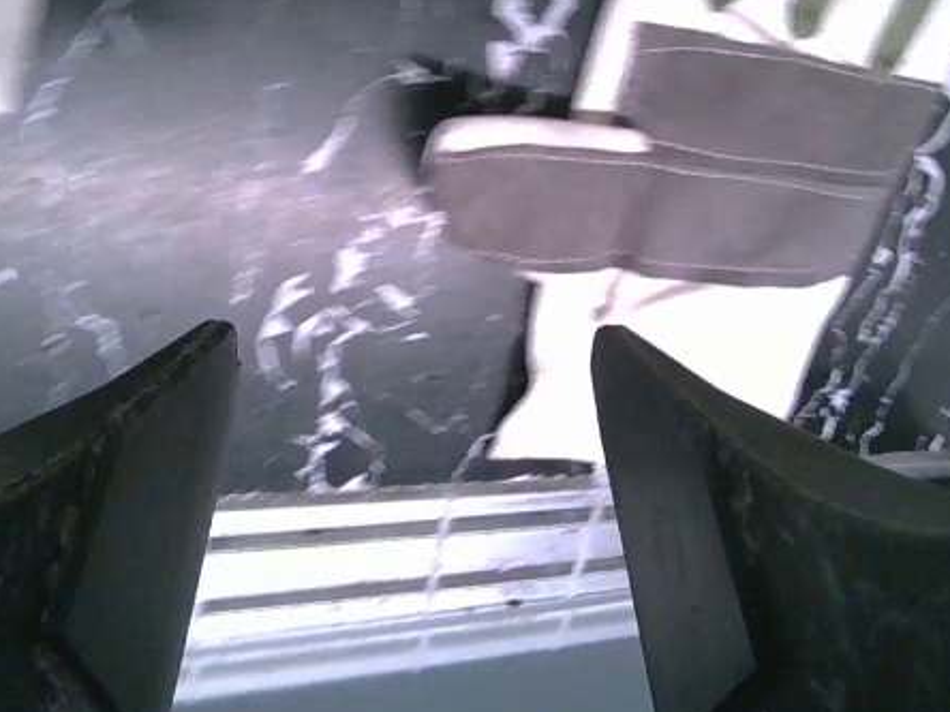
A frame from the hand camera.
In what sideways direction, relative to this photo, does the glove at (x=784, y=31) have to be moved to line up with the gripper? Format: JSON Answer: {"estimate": "left"}
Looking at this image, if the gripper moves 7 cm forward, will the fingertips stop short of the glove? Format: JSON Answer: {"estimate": true}
